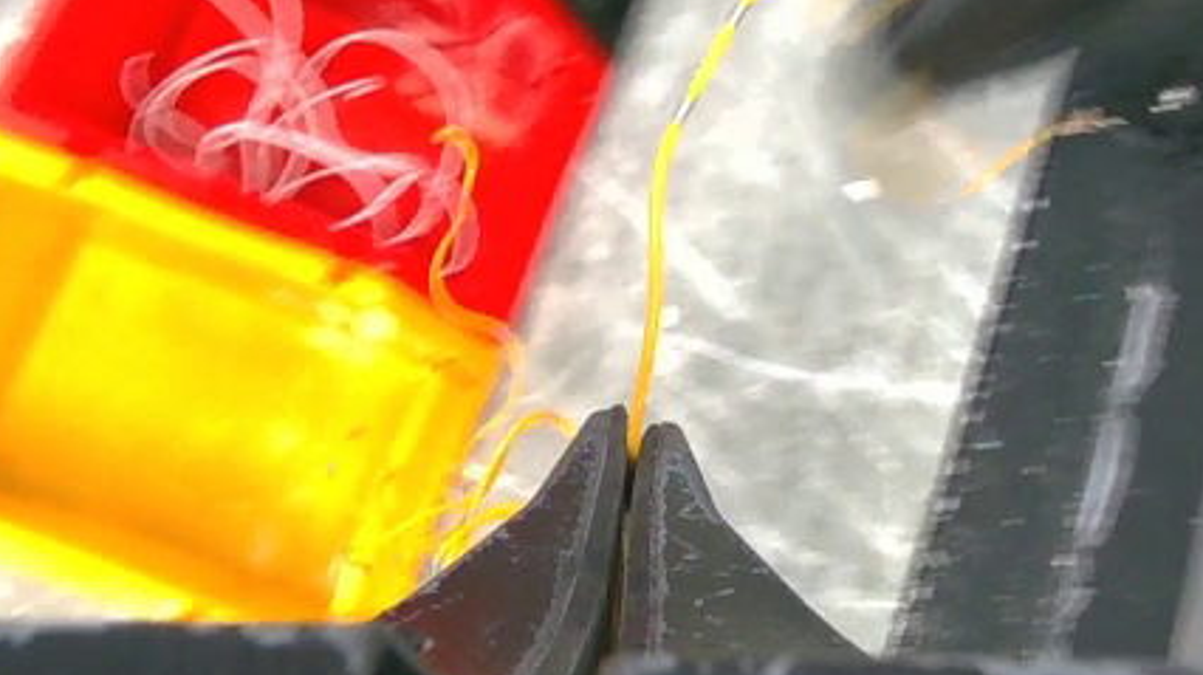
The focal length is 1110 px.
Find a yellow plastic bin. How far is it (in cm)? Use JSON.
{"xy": [128, 396], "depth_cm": 40.9}
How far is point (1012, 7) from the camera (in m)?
0.168
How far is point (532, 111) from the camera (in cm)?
43.0
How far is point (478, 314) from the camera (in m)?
0.408
